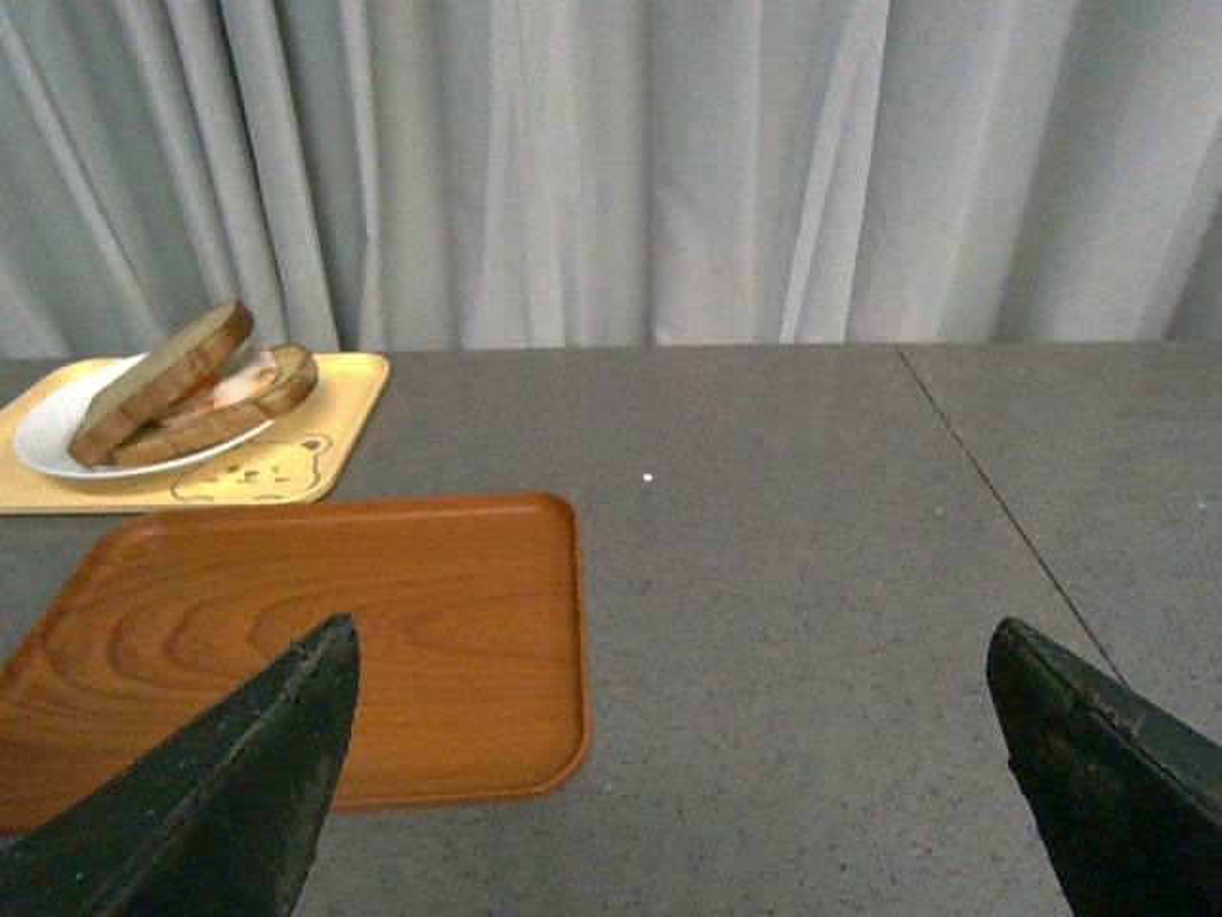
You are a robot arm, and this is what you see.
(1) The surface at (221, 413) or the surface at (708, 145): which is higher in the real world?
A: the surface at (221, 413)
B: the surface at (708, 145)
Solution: B
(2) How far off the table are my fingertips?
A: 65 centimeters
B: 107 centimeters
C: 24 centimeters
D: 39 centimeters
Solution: C
